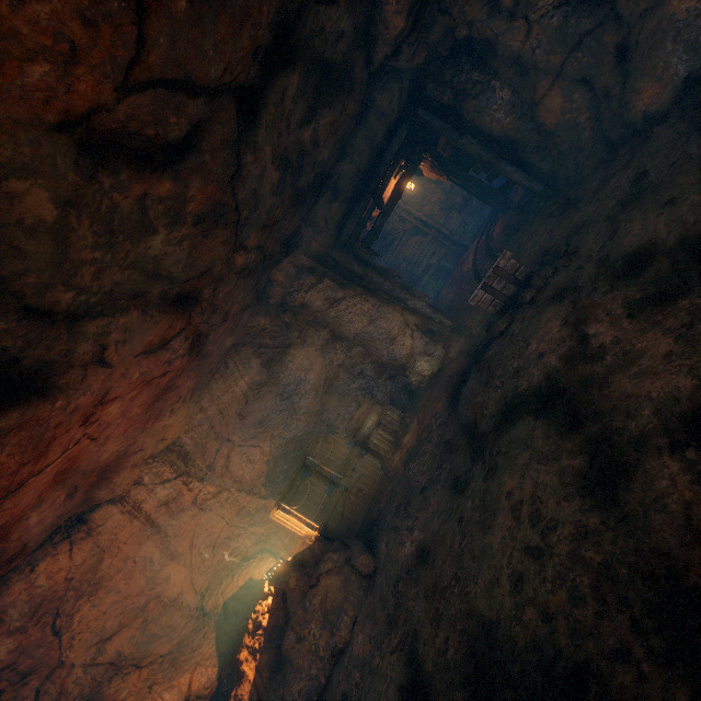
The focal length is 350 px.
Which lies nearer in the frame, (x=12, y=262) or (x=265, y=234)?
(x=12, y=262)

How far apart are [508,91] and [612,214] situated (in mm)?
4867

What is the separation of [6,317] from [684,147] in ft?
26.0

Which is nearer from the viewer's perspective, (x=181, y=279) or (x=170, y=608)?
(x=181, y=279)

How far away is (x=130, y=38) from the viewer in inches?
89.6

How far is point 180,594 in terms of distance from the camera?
8.41 metres

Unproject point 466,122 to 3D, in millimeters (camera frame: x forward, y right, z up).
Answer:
(9008, 2970, 5869)

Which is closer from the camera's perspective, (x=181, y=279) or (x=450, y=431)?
(x=181, y=279)

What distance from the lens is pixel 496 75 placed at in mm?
8008

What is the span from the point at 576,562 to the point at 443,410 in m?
4.50

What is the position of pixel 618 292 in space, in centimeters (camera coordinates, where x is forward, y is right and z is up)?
(394, 301, 65)

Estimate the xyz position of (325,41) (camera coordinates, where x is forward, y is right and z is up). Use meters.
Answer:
(5.11, -0.36, 4.51)

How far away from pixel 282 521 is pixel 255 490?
2654 mm

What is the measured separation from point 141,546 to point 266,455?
11.6 feet

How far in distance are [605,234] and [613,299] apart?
1540mm

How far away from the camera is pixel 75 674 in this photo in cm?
648

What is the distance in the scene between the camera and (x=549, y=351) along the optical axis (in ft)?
14.6

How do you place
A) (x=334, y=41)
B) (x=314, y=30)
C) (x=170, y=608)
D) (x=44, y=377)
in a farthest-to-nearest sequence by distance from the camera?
(x=170, y=608) → (x=334, y=41) → (x=314, y=30) → (x=44, y=377)

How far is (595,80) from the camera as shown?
6.57m

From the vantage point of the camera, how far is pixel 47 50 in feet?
6.59

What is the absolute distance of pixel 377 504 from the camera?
7.62 m

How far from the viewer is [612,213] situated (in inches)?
206

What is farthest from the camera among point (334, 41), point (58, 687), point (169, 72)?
point (58, 687)
